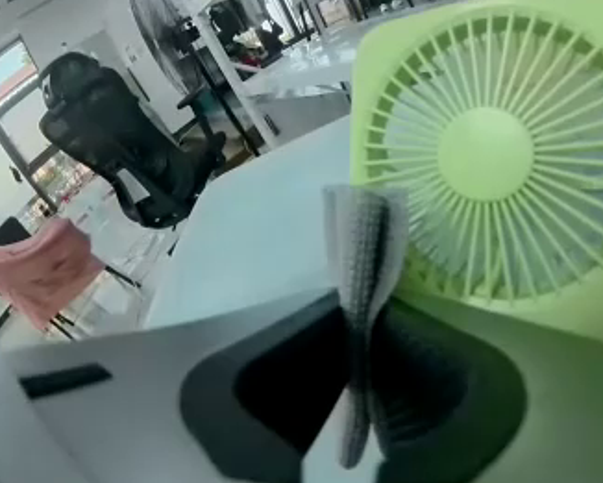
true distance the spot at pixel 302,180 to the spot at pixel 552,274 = 9.7 inches
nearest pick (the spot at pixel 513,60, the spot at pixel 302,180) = the spot at pixel 513,60
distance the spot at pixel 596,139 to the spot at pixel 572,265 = 1.7 inches
